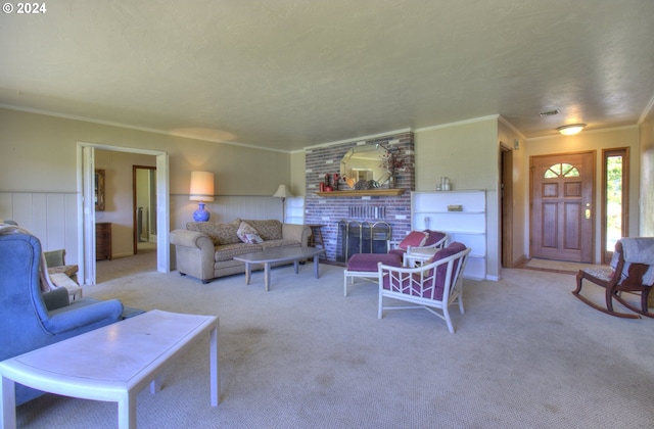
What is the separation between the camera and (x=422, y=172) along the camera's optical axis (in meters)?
5.06

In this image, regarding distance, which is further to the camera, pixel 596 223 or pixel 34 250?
pixel 596 223

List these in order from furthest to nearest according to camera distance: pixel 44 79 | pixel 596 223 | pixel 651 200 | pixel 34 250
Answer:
pixel 596 223, pixel 651 200, pixel 44 79, pixel 34 250

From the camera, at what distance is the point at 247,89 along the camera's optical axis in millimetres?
3266

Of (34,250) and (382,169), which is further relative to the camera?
(382,169)

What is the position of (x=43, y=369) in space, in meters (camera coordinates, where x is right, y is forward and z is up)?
(-1.06, 1.17, -0.58)

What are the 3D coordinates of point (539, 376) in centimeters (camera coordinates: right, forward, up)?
(136, 200, -104)

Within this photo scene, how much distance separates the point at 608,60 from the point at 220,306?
4.27 metres

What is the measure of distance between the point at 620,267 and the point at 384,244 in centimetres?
300

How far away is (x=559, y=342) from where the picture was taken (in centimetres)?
248

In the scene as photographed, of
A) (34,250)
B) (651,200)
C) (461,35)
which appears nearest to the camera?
(34,250)

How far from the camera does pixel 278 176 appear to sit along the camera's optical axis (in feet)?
22.7

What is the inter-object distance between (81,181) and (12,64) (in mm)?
1954

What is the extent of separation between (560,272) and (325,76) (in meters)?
4.67

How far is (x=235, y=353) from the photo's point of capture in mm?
2285

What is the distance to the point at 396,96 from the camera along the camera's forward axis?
351 cm

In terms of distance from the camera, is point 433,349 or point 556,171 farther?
point 556,171

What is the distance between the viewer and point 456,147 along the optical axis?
15.4 feet

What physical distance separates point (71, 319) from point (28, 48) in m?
2.16

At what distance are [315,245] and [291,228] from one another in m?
0.79

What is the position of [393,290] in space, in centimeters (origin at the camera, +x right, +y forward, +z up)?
(64, 300, -73)

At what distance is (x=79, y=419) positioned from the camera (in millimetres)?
1616

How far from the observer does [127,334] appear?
1484mm
